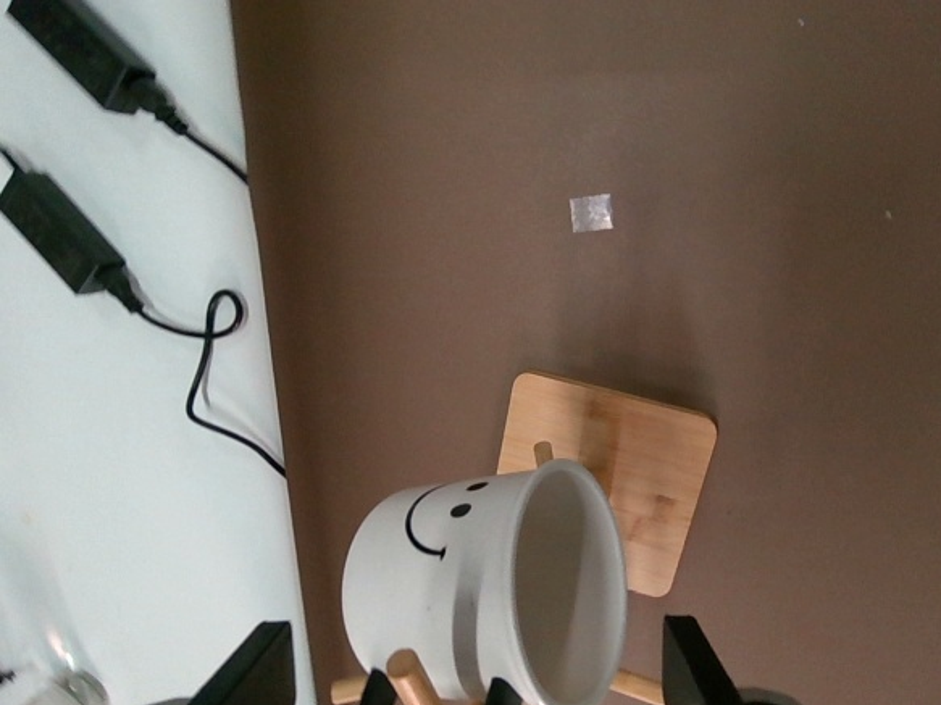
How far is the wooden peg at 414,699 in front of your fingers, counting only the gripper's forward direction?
Still 16 millimeters.

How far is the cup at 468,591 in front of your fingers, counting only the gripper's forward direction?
Still 39 millimeters.

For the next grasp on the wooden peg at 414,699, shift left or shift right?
Left, judging by the image.

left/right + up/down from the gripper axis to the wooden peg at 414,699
It's 21 millimeters left and 29 millimeters down in the gripper's frame.

